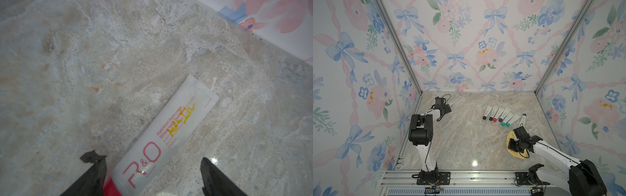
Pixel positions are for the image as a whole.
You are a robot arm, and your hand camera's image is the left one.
what correction lines the end effector up with the yellow scribble @ [183, 119]? horizontal and vertical
[m]

Right: 0.036 meters and up: 0.003 meters

How far forward, along the gripper's axis, is the yellow scribble @ [183, 119] from the tips of the jaws? [m]

0.052 meters

Is the toothpaste tube @ [166, 135] at a distance of less than 0.078 meters from the tips of the gripper fingers? Yes or no?

Yes

